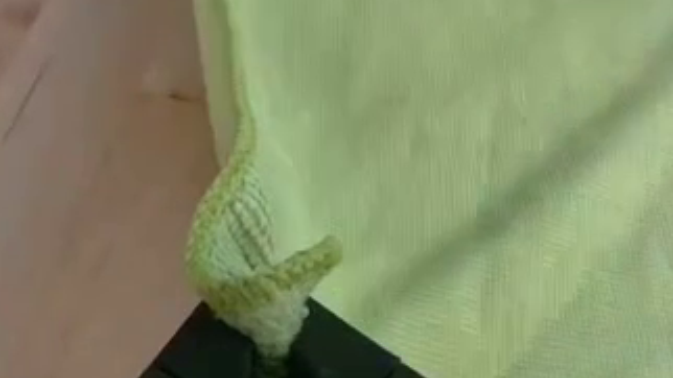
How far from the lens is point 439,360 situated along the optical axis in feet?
0.692

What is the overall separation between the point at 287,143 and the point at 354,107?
2.9 cm

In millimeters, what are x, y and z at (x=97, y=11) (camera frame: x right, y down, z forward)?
(-93, -69, 253)

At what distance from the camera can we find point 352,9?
265 mm

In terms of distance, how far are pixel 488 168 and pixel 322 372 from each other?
0.588 feet

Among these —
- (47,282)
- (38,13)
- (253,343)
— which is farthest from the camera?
(38,13)

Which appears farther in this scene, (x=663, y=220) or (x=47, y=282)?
(x=663, y=220)

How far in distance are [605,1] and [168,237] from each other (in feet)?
0.636

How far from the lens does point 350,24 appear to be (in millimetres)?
262

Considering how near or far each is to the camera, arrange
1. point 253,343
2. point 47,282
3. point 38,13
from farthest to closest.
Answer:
point 38,13 > point 47,282 > point 253,343

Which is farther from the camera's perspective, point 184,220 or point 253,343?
point 184,220

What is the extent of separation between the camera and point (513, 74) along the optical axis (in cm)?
26.5

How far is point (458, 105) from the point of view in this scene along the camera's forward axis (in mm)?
254

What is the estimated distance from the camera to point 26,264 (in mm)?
203

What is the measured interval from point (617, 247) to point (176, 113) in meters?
0.154

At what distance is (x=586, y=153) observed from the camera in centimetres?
25.3

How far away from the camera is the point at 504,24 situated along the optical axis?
0.274 m

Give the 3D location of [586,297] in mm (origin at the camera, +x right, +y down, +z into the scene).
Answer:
(77, 34, 231)

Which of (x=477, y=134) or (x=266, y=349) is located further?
(x=477, y=134)

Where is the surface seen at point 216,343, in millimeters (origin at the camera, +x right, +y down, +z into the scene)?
(-14, 18, 79)

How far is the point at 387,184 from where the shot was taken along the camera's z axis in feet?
0.771

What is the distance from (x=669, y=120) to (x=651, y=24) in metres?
0.043

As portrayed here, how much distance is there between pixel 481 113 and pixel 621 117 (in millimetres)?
49
